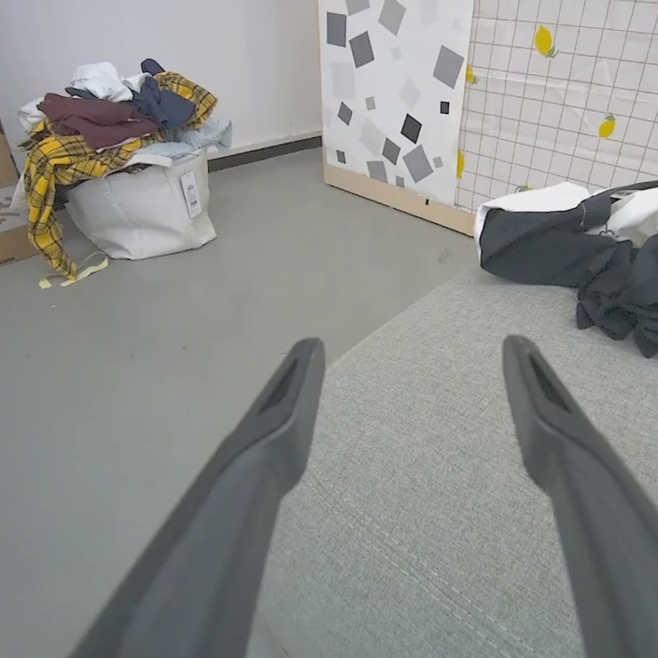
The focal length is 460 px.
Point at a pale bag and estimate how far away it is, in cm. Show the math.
Location: (137, 211)
Edges: (80, 230), (208, 196)
Apparent span = sqrt((208 - 80)^2 + (230 - 196)^2) = 132 px
Real span: about 31.9 cm
Distance from the camera = focal length * real span / apparent span = 460 * 31.9 / 132 = 111.2 cm
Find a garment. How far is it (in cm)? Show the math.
Location: (100, 119)
Edges: (94, 148), (101, 100)
Apparent span = sqrt((101 - 94)^2 + (148 - 100)^2) = 49 px
Real span: about 9.8 cm
Distance from the camera = focal length * real span / apparent span = 460 * 9.8 / 49 = 92.0 cm
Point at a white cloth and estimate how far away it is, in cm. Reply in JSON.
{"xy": [95, 76], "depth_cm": 96.8}
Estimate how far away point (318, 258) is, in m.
1.194
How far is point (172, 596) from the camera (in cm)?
5.5
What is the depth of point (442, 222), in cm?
133.4
